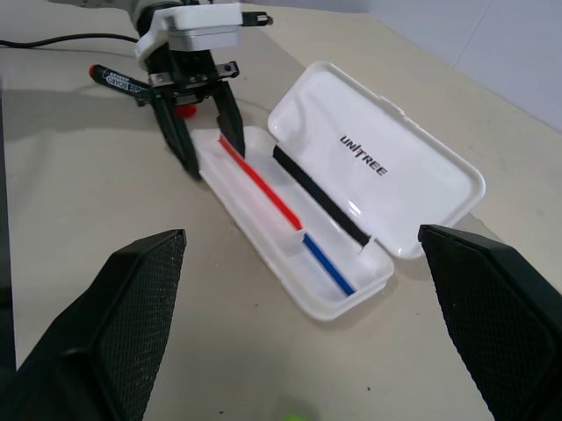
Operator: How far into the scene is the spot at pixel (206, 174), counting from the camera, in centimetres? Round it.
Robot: Approx. 30 cm.
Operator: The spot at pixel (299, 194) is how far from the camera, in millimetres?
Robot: Approx. 320 mm.
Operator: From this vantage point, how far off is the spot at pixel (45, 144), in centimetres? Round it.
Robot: Approx. 29 cm.
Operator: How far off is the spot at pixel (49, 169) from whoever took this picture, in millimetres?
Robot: Approx. 268 mm.
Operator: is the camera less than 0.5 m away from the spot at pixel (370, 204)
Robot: Yes.
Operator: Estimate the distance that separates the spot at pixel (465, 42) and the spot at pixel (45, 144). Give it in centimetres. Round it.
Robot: Approx. 80 cm.
